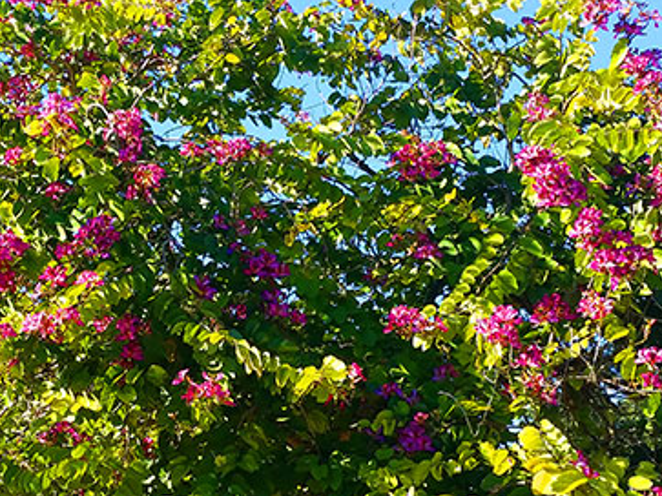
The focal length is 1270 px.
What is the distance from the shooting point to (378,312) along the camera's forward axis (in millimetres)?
7413

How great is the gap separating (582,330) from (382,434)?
1.23 metres

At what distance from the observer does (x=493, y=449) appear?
5676mm

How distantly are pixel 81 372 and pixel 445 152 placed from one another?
2553mm

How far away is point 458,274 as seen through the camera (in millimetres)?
7104

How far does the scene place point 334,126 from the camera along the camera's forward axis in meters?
7.73

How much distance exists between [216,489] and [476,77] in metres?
3.39

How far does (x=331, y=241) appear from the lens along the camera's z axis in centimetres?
756

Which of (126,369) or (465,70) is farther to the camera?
(465,70)

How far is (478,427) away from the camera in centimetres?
643

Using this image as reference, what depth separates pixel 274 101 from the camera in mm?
7963

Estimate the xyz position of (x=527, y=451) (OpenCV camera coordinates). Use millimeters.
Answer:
(849, 876, 5441)

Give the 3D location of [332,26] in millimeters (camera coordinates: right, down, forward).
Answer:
(8, -1431, 8356)

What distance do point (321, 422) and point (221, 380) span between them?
68cm

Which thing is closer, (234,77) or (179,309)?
(179,309)

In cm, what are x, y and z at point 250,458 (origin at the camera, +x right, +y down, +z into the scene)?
(-41, 108, 641)

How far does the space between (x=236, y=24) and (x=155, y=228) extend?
63.3 inches

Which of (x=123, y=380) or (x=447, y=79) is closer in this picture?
(x=123, y=380)

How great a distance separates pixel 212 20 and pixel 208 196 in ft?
3.99

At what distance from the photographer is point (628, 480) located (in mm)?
5706

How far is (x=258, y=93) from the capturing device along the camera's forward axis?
25.9 feet
